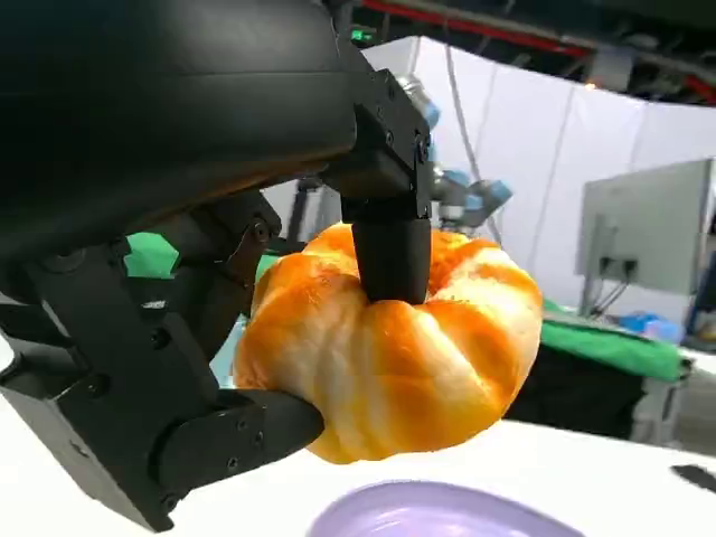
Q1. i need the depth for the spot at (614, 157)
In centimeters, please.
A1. That's 216.1 cm.

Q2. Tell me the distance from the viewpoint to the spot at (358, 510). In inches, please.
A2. 10.4 in, roughly.

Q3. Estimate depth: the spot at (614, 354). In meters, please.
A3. 0.858 m.

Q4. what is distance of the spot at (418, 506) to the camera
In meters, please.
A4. I'd say 0.287 m.

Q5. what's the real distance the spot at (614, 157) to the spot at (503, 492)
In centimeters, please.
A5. About 224.1 cm apart.

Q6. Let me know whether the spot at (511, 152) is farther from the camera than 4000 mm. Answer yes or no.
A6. No.

